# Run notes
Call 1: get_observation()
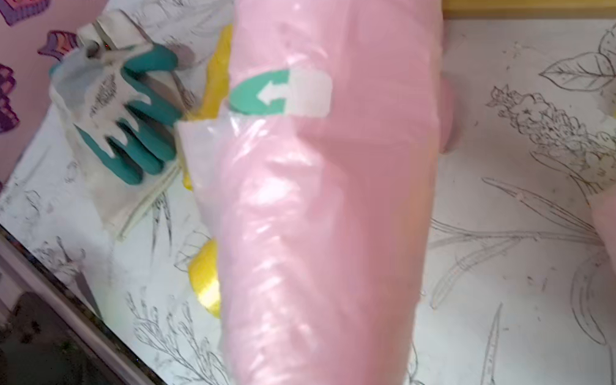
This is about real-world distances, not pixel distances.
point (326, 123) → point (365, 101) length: 1.0 cm
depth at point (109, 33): 47.2 cm
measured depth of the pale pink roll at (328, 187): 7.5 cm
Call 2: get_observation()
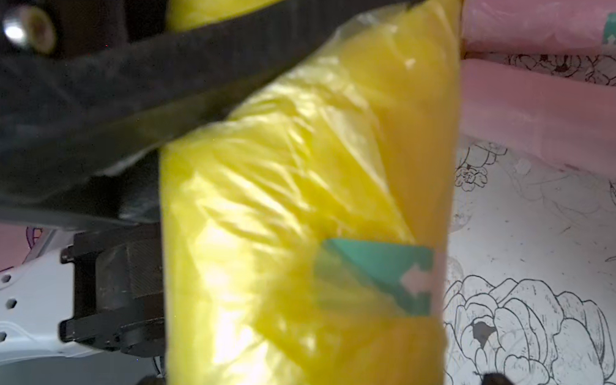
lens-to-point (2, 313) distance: 26.8 cm
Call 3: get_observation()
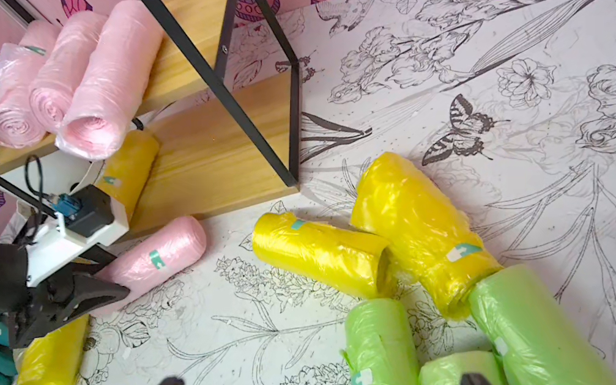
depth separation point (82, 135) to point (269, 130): 18.6 cm
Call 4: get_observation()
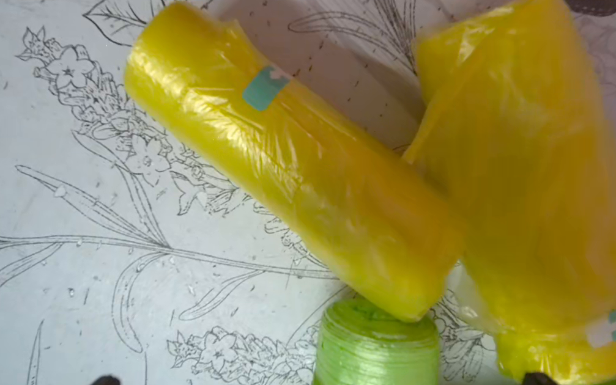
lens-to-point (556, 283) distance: 14.3 cm
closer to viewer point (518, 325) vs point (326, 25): Point (518, 325)
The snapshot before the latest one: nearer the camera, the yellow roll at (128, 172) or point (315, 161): Point (315, 161)
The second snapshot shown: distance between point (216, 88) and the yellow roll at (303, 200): 2.2 cm
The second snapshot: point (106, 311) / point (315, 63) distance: 25.6 cm
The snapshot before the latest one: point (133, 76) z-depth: 35.2 cm
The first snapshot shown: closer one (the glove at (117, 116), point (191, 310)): Point (191, 310)
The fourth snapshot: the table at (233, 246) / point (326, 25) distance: 10.8 cm
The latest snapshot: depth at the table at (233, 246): 20.3 cm
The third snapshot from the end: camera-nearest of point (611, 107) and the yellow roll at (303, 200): The yellow roll at (303, 200)
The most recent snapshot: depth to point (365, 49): 18.8 cm
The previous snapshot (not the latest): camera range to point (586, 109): 37.3 cm
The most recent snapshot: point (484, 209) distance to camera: 14.6 cm
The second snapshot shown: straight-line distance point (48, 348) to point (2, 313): 3.6 cm
